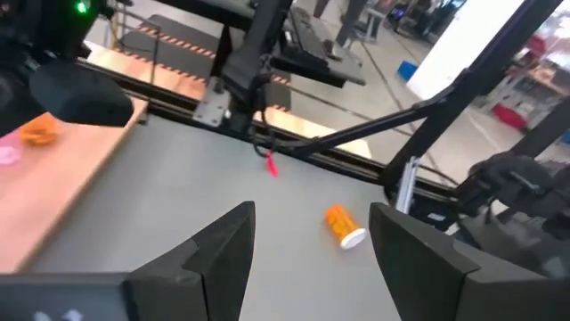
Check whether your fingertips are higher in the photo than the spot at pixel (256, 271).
Yes.
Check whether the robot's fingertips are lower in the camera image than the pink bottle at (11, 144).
Yes.
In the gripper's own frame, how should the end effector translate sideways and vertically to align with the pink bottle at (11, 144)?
34.2 cm left; 4.0 cm down.
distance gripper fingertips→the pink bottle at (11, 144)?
About 41.4 cm.
